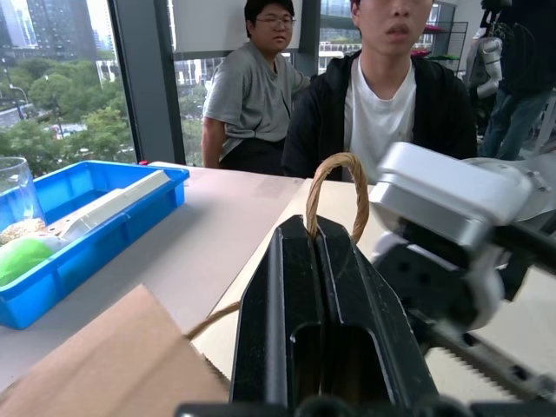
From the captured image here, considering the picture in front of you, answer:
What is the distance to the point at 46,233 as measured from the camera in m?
0.398

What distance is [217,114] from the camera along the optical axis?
4.110 feet

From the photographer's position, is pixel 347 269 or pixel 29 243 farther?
pixel 29 243

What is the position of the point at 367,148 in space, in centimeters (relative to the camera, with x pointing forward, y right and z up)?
(88.0, 23.7, 15.9)

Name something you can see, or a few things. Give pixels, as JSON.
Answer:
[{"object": "cord handle", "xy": [334, 186]}]

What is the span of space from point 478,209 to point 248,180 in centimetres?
63.1

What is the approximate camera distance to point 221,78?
1.244 m

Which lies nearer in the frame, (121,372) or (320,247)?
(320,247)

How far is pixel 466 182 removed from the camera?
12.1cm

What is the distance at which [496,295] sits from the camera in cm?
14.7

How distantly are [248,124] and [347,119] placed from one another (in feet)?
1.820

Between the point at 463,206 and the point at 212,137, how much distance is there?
1249mm

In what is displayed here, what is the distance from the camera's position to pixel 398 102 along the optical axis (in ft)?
2.772

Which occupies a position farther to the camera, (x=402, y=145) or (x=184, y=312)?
(x=184, y=312)

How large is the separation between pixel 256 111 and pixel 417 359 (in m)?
1.341

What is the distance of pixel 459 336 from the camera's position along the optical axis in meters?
0.135

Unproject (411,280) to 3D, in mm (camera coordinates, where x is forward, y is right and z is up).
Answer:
(143, 57, -29)

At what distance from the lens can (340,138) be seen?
34.44 inches
